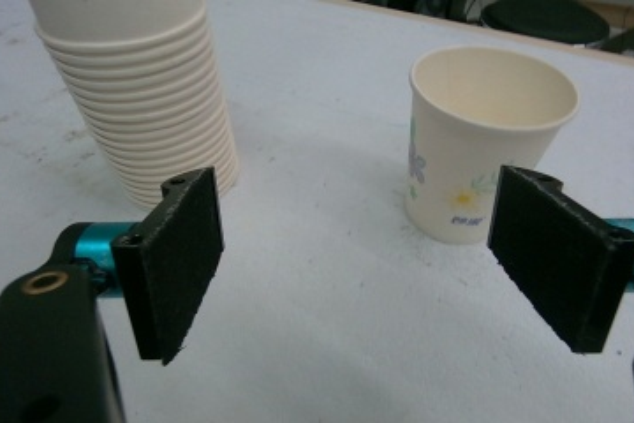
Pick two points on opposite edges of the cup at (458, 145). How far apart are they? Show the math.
Physical size ≈ 5.7 cm
Edges: (410, 143), (547, 149)
Apparent size = sqrt((547 - 410)^2 + (149 - 143)^2) = 137 px
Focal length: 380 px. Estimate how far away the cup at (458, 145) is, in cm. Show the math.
Depth = focal length * physical size / apparent size = 380 * 5.7 / 137 = 15.8 cm
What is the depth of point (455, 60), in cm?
19.0
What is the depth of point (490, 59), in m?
0.19
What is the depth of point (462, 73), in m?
0.19
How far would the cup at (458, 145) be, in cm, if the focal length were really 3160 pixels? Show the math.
Depth = focal length * physical size / apparent size = 3160 * 5.7 / 137 = 131.5 cm
